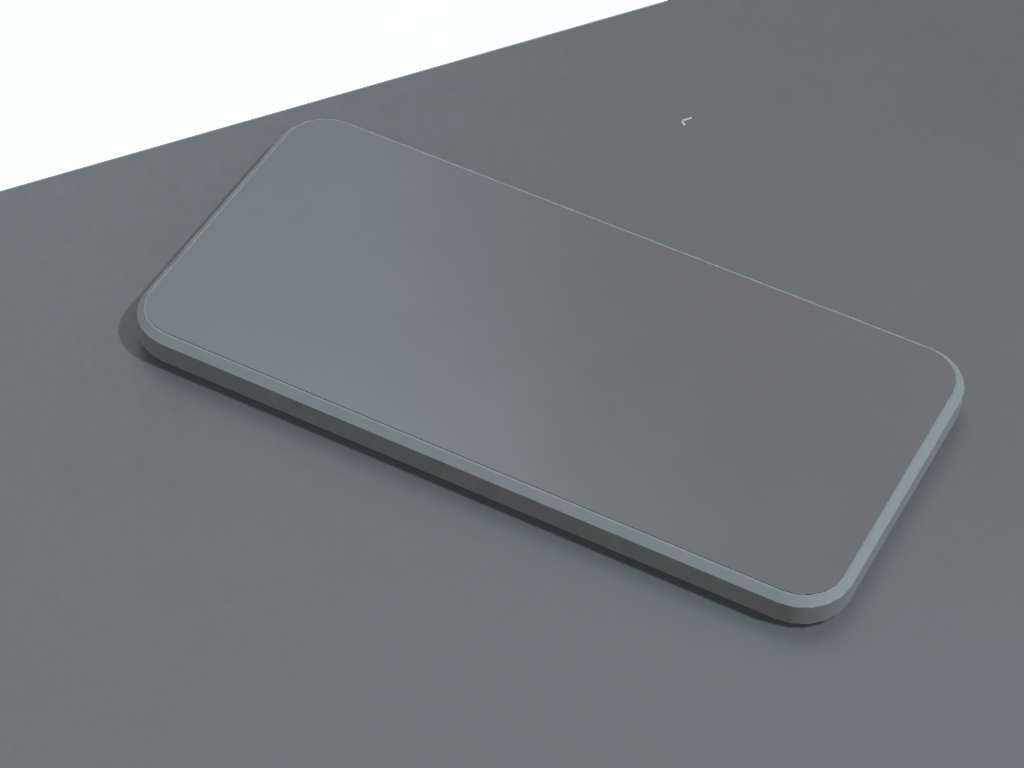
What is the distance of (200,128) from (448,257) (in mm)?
555

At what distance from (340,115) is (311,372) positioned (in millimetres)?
88

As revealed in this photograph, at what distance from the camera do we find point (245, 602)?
60.8 cm

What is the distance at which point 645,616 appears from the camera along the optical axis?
0.61 metres

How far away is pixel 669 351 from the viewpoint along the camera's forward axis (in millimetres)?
646

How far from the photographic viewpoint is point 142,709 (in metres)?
0.59

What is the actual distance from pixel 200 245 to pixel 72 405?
0.153 ft

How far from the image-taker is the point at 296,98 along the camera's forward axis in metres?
1.22

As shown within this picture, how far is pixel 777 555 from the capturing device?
1.999ft

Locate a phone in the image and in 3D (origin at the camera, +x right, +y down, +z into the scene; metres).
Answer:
(559, 366), at (0.010, -0.004, 0.642)

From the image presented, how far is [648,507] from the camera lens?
0.62 metres

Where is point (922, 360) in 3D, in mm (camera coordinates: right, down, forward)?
(85, -5, 647)

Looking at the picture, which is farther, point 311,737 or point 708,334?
point 708,334

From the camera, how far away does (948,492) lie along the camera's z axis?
633mm

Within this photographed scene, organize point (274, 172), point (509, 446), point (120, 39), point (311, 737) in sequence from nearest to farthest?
point (311, 737), point (509, 446), point (274, 172), point (120, 39)

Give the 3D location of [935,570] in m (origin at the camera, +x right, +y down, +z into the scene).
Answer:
(0.084, 0.037, 0.619)

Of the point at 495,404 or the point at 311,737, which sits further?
the point at 495,404

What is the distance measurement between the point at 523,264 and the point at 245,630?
10.8cm
